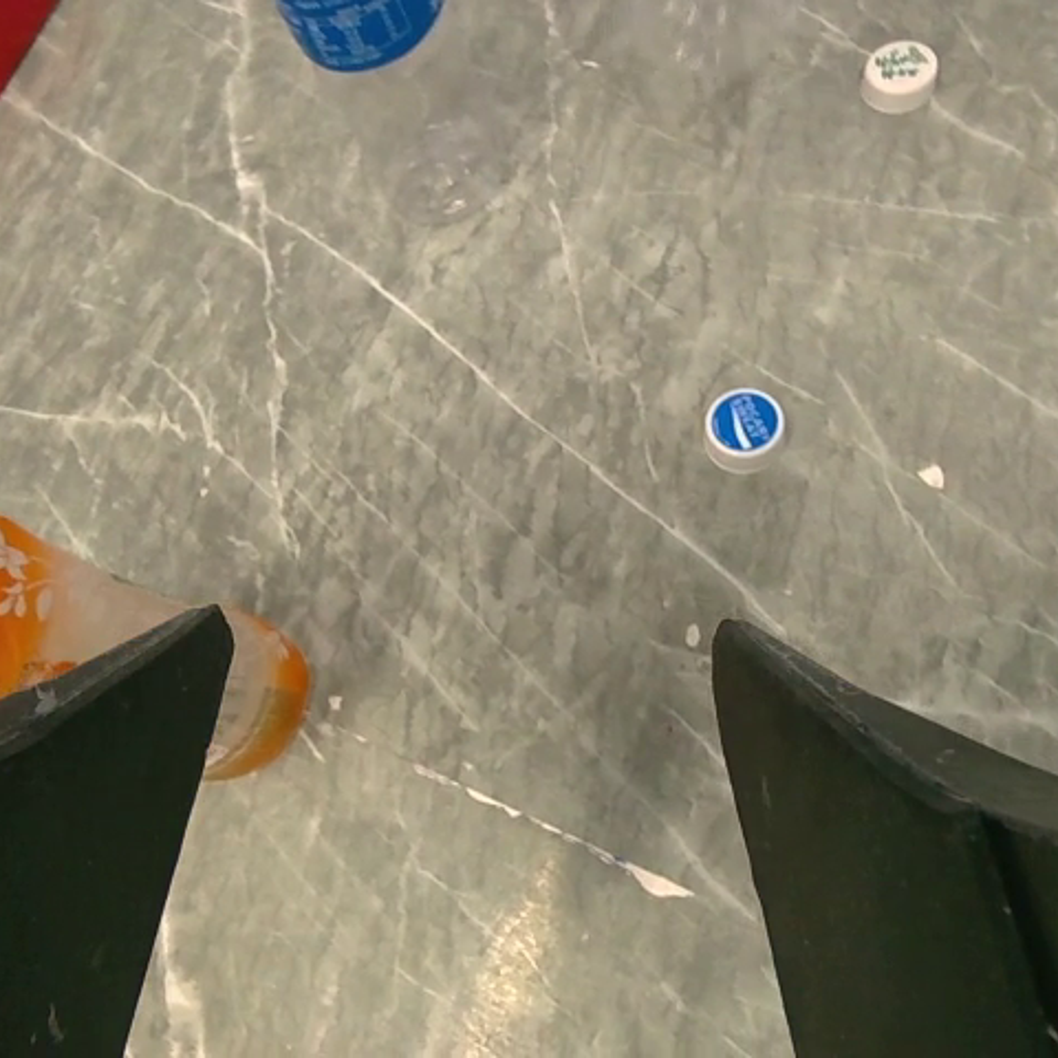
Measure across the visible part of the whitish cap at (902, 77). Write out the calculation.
Physical size ~ 3.0 cm
Endpoints: (862, 77), (937, 77)
Size in pixels = 937 - 862 = 75 px
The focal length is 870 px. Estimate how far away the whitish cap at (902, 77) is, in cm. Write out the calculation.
Distance = focal length * physical size / size in pixels = 870 * 3.0 / 75 = 34.8 cm
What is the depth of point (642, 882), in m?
0.296
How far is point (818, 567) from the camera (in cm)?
31.7
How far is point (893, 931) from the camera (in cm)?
8.6
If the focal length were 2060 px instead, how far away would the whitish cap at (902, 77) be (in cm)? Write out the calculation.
Distance = focal length * physical size / size in pixels = 2060 * 3.0 / 75 = 82.4 cm
